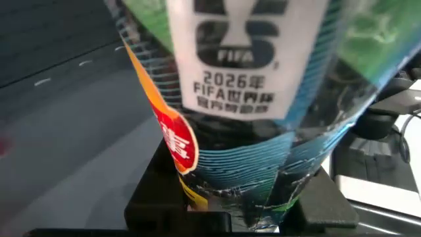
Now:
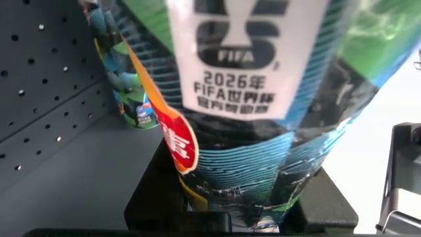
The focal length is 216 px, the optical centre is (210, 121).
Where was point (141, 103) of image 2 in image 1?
hidden
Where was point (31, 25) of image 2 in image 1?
out of view
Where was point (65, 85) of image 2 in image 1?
[109, 35]
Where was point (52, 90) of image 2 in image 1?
[102, 36]
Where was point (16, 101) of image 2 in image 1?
[83, 37]
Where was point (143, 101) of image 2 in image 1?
hidden
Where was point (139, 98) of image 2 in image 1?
hidden
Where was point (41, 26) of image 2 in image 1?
out of view
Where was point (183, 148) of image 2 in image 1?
on the gripper
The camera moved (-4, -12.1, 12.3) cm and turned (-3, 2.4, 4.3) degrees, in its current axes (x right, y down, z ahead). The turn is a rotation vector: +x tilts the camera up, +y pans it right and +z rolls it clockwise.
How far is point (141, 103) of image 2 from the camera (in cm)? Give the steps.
Same point in image 1: hidden, so can't triangulate
Depth ≈ 27.0 cm
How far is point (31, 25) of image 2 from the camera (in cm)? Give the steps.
Same point in image 1: out of view, so can't triangulate
Depth ≈ 20.3 cm
